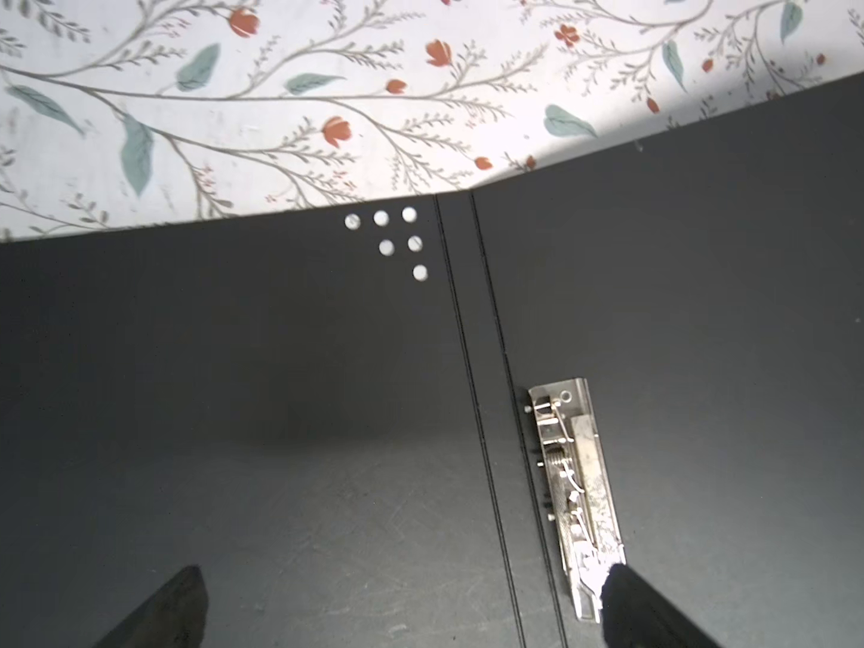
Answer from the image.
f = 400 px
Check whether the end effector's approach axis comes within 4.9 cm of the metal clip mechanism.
nope
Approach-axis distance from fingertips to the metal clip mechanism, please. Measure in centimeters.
8.3
